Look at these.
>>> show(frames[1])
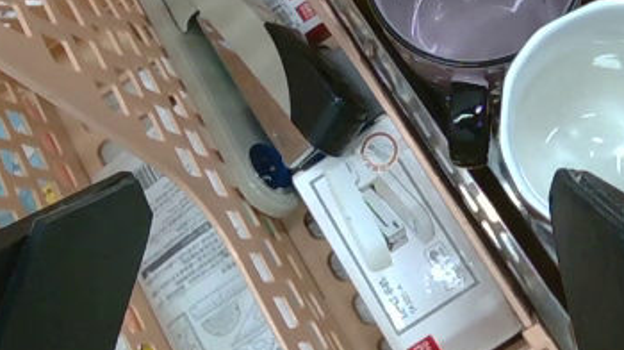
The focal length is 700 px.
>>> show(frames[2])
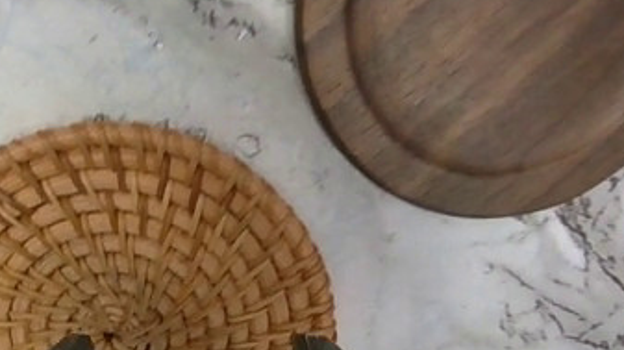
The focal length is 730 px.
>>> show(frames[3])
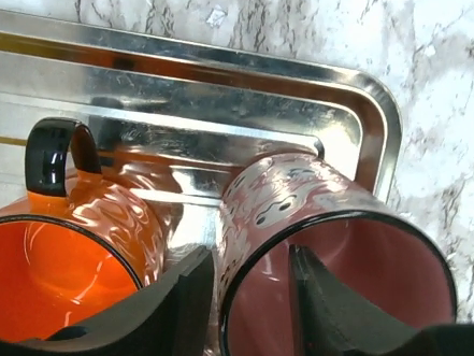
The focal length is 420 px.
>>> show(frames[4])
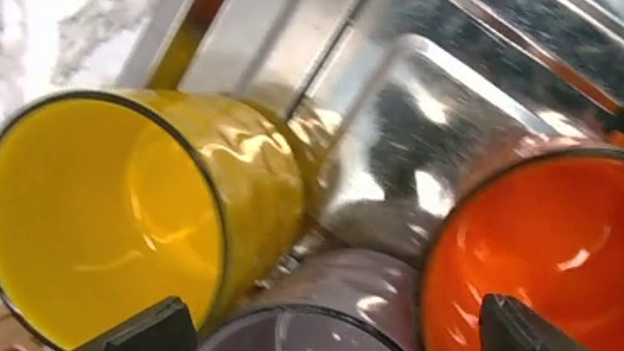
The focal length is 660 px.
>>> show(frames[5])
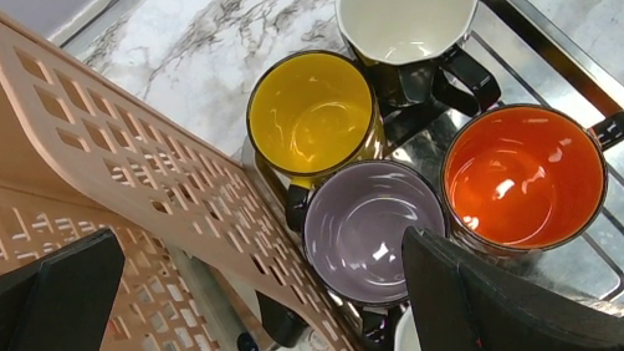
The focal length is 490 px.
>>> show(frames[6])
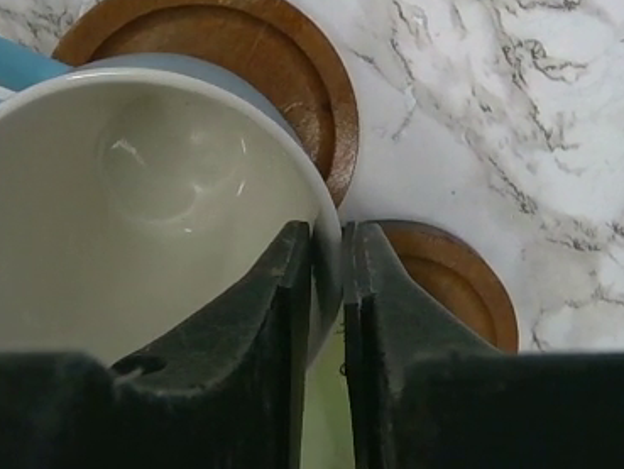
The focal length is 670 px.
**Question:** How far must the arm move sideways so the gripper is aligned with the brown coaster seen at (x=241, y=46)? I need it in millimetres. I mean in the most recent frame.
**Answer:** Left: 32 mm

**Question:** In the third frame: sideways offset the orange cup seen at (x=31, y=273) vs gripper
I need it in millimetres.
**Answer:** Left: 126 mm

